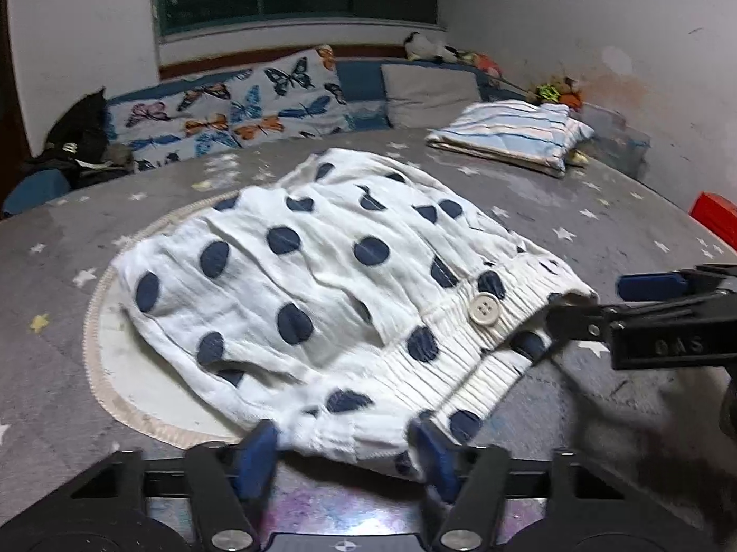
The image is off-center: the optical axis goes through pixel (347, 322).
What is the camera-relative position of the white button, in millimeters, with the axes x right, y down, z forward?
(72, -12, 197)
